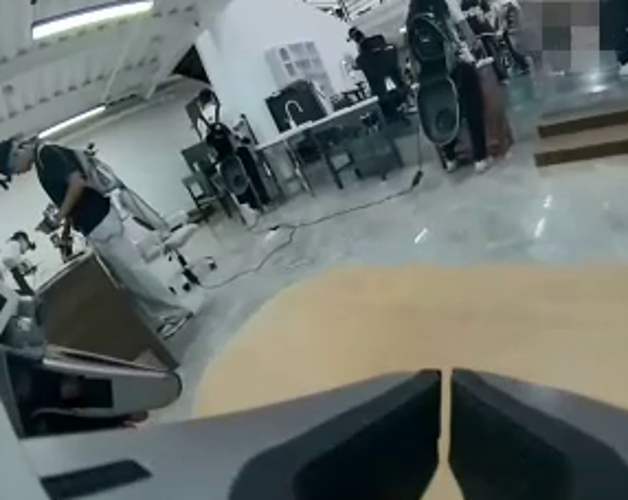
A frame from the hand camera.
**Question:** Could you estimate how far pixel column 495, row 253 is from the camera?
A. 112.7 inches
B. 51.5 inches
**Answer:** B

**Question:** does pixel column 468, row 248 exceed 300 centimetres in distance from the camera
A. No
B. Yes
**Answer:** A

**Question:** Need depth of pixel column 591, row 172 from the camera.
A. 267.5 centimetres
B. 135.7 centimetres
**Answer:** B

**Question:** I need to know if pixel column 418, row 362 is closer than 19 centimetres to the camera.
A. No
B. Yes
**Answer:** A

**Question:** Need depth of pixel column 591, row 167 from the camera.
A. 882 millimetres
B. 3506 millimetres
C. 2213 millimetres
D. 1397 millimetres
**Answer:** D

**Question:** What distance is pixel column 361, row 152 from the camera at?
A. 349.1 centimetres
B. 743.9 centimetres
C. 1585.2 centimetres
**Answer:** A

